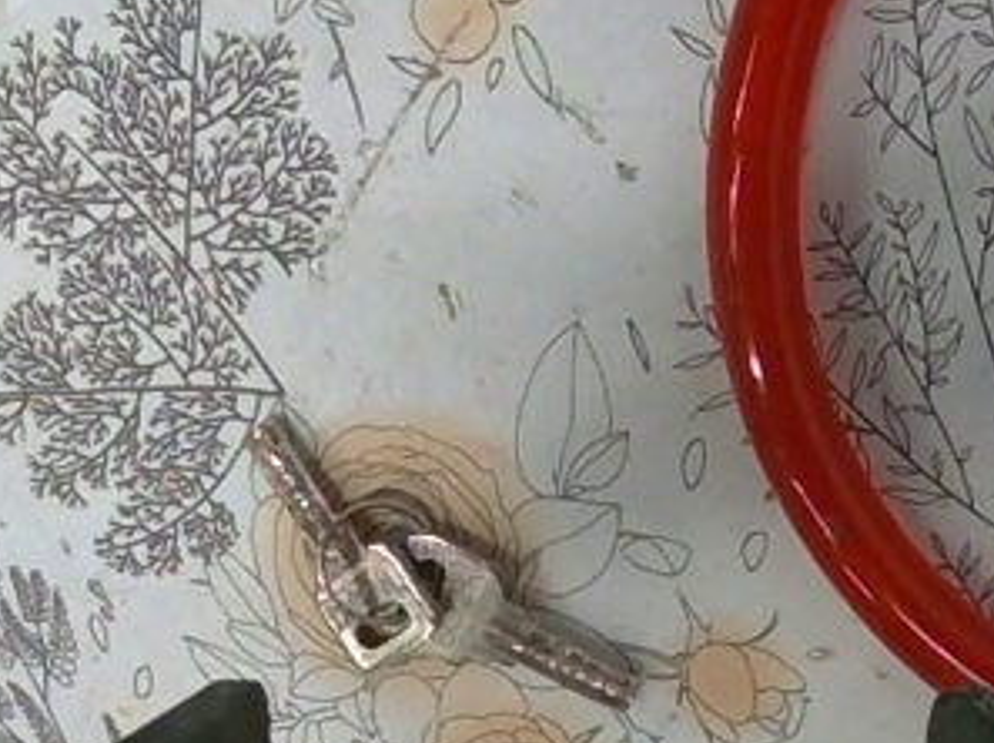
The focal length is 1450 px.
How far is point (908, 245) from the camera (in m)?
0.202
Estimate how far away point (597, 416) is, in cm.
21.2
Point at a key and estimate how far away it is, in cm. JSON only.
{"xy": [490, 630], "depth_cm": 21.7}
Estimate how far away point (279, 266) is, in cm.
21.2
